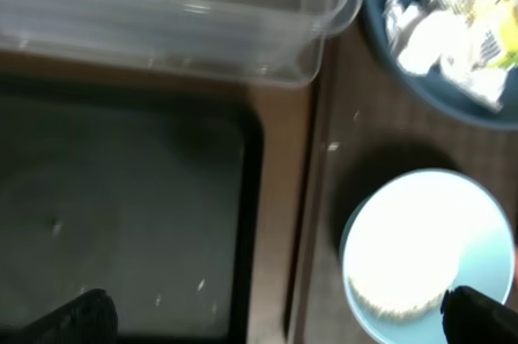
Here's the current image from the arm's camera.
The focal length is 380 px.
1. Suppose a camera move to centre the brown tray @ <383, 137> is too small. Which side of centre will the brown tray @ <383, 137> still be on, left or right?
Right.
2. If you swept your gaze across the photo from one side edge to the other, which edge, right or left, should you start from to reach the brown tray @ <383, 137> as late as possible?
Left.
